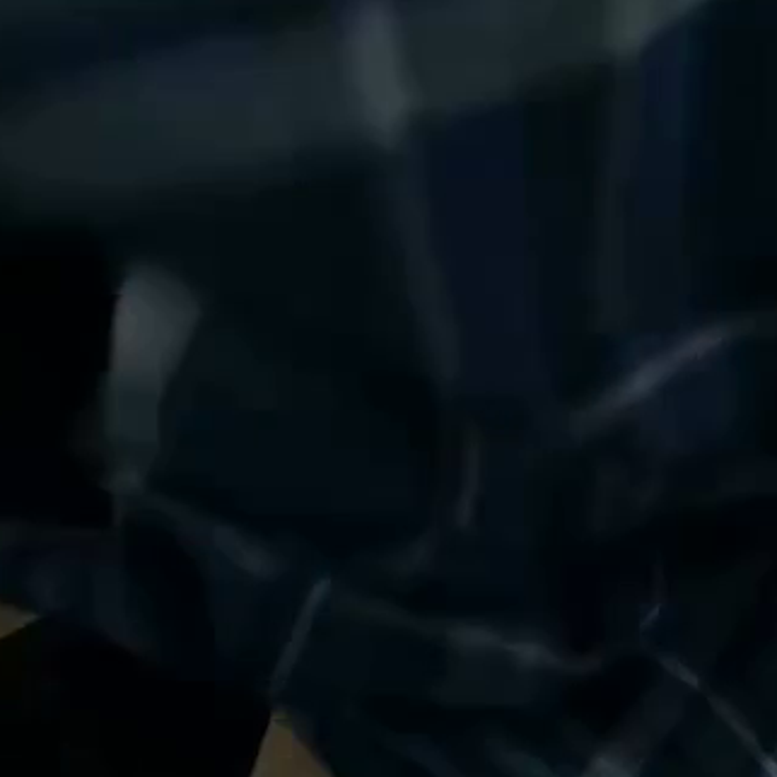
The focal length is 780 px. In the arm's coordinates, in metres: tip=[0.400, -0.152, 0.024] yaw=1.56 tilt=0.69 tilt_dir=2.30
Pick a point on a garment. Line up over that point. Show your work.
Garment: pixel (686, 264)
Spot straight below the gripper: (538, 522)
Gap right in the picture ≈ 0.022 m
Gap up in the picture ≈ 0.039 m
Picture right, in the arm's axes = (cos(yaw), sin(yaw)) = (cos(1.56), sin(1.56)) = (0.011, 1.000)
Picture up, in the arm's axes = (-sin(yaw), cos(yaw)) = (-1.000, 0.011)
Move = gap right × picture right + gap up × picture up = 0.022 × (0.011, 1.000) + 0.039 × (-1.000, 0.011) = (-0.039, 0.022) m
Target = tip + move = (0.400, -0.152) + (-0.039, 0.022) = (0.361, -0.130) m
Distance to move = √((-0.039)² + 0.022²) = 0.045 m
Lined up to begin with (within 0.02 m)? 0.045 ≥ 0.02, so no
